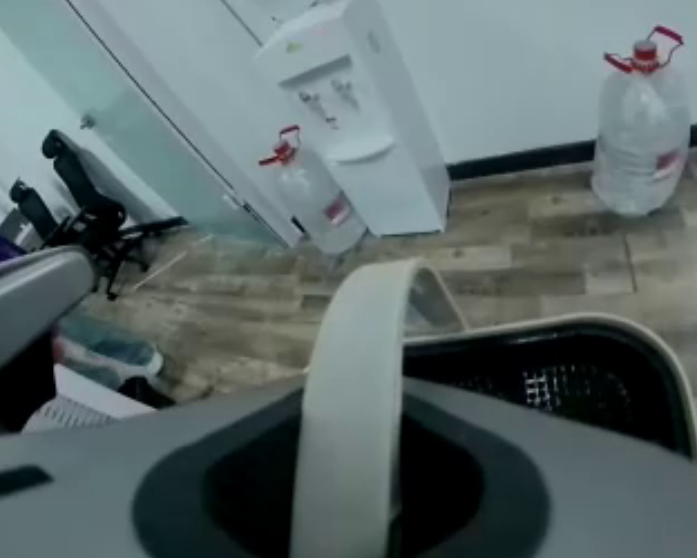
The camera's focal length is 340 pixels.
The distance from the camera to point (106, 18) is 0.76 m.
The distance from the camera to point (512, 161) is 1.12 m.
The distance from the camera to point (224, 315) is 1.55 m.
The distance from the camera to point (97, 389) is 0.86 m.
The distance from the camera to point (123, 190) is 2.24 m.
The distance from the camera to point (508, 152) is 1.09 m.
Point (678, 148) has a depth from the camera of 0.61 m.
